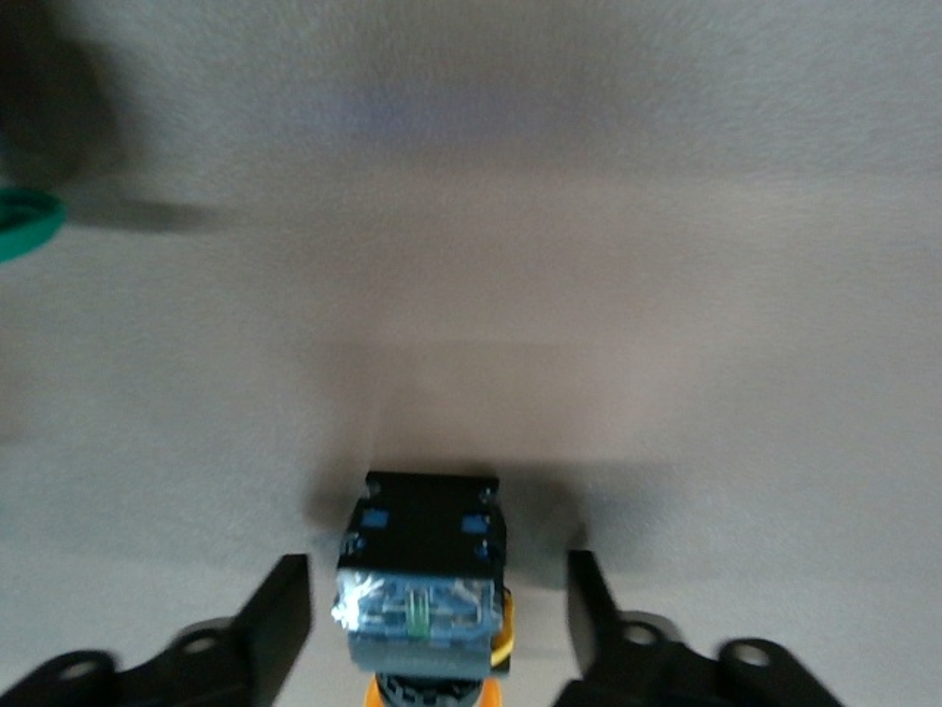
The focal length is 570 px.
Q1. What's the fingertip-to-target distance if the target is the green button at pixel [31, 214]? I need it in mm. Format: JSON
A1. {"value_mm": 128}

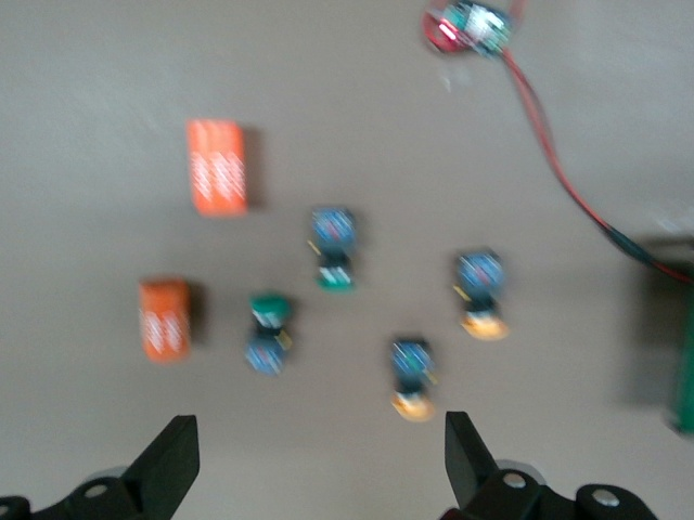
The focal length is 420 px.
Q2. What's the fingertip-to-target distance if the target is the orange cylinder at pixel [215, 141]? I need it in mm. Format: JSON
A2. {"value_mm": 294}

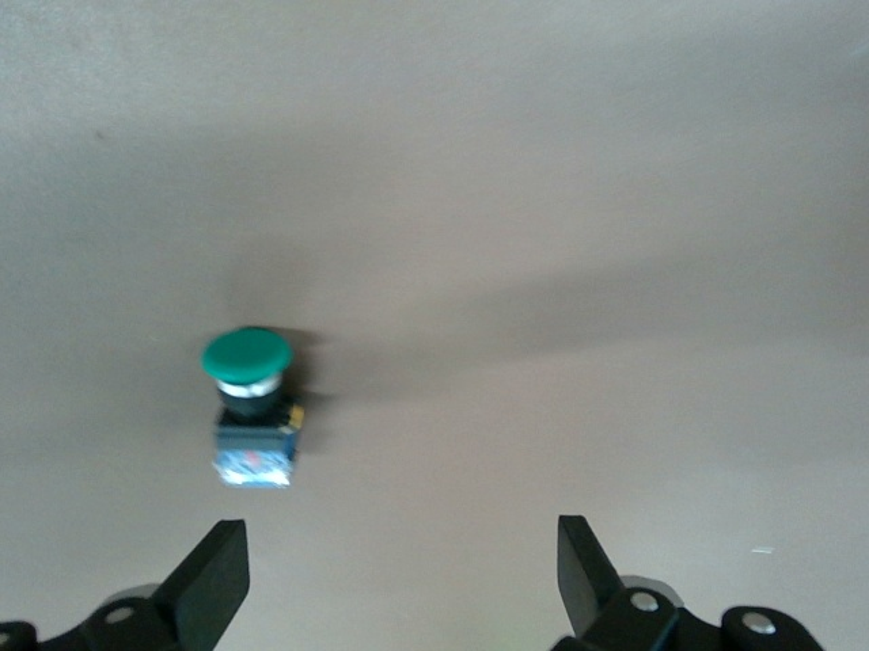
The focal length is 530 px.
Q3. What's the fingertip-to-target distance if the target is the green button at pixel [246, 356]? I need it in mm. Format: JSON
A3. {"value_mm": 120}

